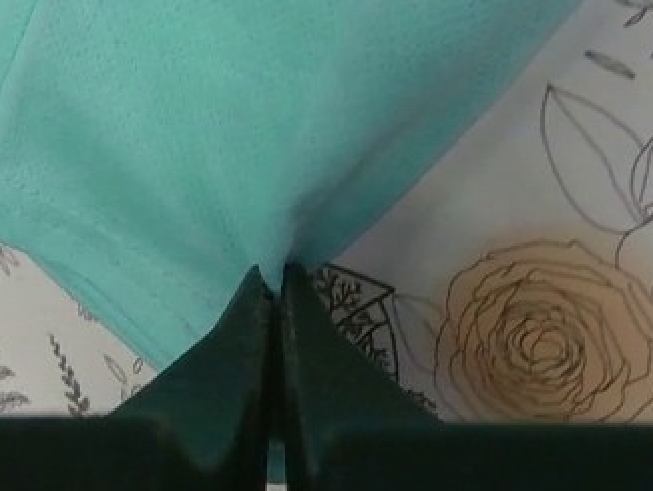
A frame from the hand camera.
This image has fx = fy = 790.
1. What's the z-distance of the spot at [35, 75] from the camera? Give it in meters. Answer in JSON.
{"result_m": 0.151}
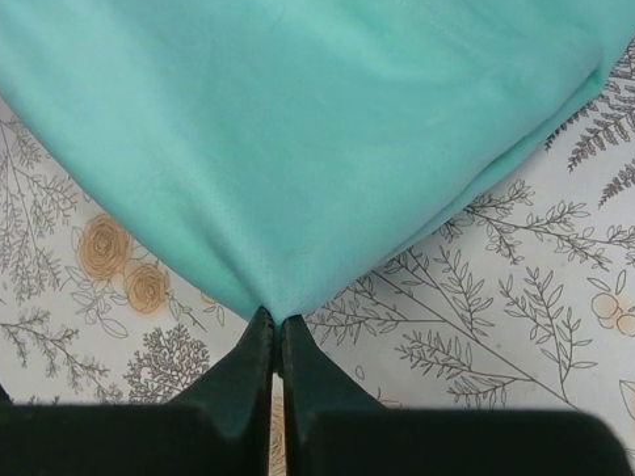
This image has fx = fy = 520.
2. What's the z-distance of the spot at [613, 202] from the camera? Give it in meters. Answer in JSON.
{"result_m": 0.208}
